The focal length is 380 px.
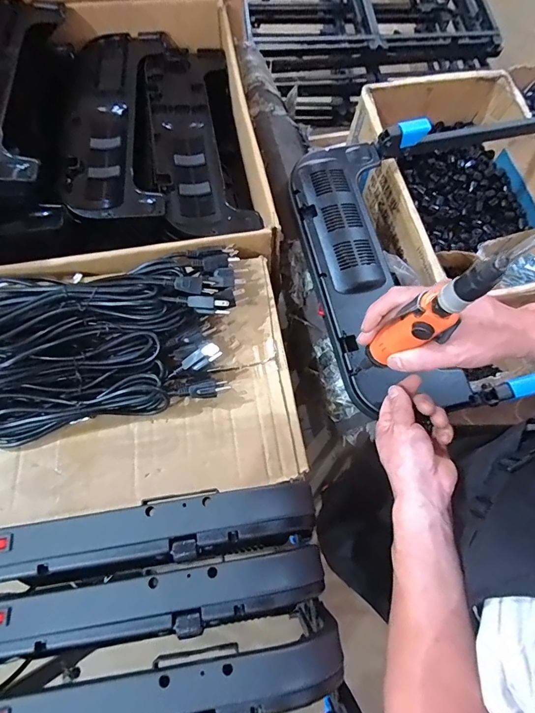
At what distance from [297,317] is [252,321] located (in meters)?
0.101

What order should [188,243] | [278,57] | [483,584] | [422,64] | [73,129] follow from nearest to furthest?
[483,584] → [188,243] → [73,129] → [278,57] → [422,64]

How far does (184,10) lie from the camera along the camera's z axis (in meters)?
0.751

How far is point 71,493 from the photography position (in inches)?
18.48

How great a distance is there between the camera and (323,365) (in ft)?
1.974

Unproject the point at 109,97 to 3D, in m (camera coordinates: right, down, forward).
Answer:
(-0.298, -0.488, 0.707)

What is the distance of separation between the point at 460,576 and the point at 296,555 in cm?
17.3

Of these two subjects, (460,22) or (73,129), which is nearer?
(73,129)

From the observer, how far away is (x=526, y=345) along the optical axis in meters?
0.354

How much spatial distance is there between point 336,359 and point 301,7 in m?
2.074

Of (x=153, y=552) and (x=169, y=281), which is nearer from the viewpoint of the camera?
(x=153, y=552)

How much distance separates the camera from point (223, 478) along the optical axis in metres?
0.479

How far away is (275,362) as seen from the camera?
0.532 m

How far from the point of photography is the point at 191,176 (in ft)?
2.242

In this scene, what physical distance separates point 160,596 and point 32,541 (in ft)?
0.392

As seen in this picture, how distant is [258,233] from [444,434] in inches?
14.82

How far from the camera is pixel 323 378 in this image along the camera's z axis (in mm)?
600

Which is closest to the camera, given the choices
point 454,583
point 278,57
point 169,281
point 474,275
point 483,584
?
point 474,275

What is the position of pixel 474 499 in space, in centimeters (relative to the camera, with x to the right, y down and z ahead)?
(23.2, 16.1, 42.2)

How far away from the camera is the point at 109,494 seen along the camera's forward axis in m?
0.474

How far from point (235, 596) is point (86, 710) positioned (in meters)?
0.138

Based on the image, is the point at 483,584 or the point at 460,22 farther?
the point at 460,22

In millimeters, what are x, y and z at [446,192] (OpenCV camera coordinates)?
(417, -382, 874)
